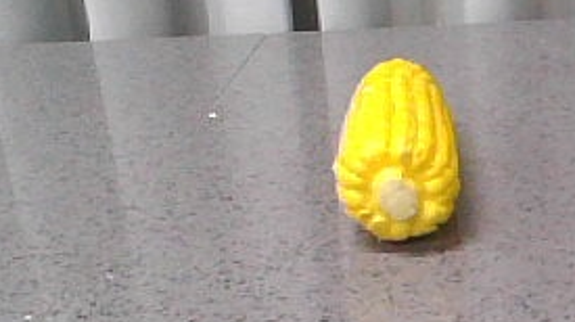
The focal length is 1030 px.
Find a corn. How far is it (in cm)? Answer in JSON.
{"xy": [398, 172], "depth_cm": 38.9}
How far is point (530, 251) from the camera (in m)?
0.399
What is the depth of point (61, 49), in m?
0.773
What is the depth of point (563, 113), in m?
0.558
